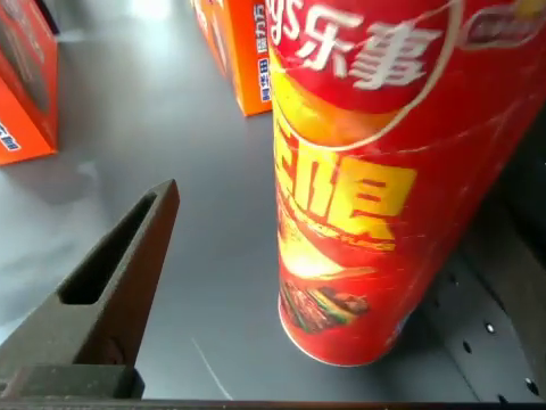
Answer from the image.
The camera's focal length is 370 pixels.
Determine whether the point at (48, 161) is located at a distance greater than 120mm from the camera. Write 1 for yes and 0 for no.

1

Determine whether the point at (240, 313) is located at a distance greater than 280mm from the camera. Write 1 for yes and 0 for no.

0

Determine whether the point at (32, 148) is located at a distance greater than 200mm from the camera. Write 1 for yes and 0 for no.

1

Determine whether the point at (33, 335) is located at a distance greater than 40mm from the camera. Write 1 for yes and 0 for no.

1

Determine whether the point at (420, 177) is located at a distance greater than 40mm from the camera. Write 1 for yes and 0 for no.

1

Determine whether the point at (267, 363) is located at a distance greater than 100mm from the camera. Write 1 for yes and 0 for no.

1

